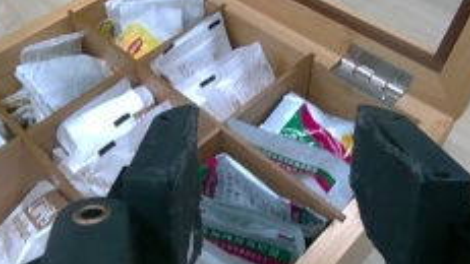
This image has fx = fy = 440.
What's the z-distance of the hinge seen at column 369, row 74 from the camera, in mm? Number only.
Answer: 235
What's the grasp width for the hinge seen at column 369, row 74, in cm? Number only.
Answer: 1.9
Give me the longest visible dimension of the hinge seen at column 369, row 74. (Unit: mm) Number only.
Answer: 37
